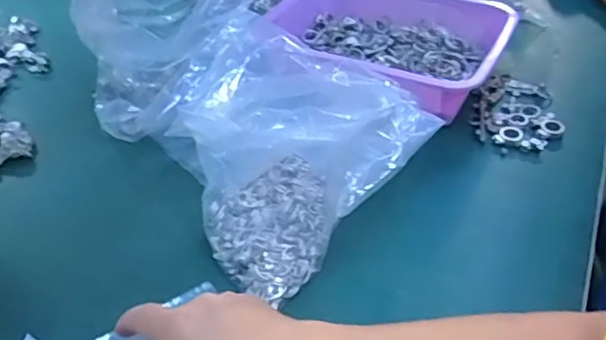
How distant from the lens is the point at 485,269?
54.9cm

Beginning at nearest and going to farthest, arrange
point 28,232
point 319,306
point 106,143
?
point 319,306, point 28,232, point 106,143

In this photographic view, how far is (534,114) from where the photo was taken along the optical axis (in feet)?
2.252

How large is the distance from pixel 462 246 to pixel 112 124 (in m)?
0.431

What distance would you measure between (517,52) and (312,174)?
41.0cm

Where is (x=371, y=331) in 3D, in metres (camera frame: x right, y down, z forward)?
(0.044, 0.102, 0.367)

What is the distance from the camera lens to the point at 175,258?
566 mm

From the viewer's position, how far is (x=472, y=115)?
70.0cm

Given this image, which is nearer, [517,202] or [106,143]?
[517,202]

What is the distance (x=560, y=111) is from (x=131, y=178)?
51.1cm

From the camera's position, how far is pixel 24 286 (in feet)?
1.793

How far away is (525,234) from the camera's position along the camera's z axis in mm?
575

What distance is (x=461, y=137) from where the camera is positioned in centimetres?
66.5

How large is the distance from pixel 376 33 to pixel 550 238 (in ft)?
1.258

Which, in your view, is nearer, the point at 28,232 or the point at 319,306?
the point at 319,306

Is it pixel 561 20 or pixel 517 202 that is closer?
pixel 517 202

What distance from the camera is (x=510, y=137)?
661 mm

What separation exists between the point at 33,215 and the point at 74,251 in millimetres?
75

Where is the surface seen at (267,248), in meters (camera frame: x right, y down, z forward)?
(-0.032, 0.072, 0.540)

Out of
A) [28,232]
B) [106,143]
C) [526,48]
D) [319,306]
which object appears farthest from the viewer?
[526,48]

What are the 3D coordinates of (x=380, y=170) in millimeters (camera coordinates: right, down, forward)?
(74, 1, 549)

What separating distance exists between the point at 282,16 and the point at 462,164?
1.140 ft

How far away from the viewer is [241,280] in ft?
1.748
